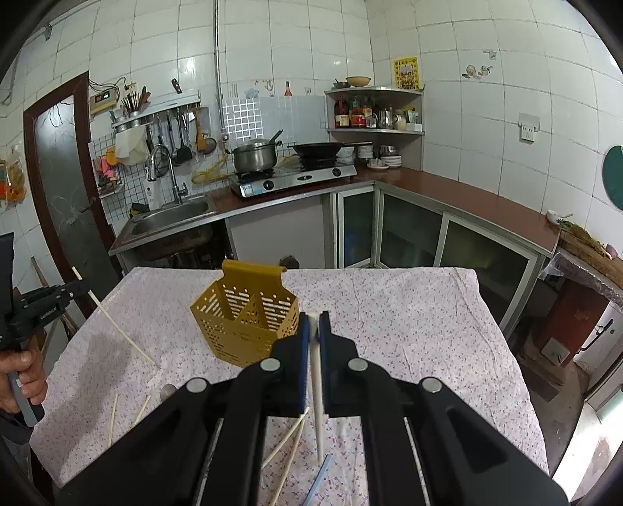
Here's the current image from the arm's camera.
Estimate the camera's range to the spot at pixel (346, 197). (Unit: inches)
54.6
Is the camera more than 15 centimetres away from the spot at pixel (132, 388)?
yes
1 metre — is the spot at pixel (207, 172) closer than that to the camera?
no
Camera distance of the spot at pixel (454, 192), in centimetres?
118.6
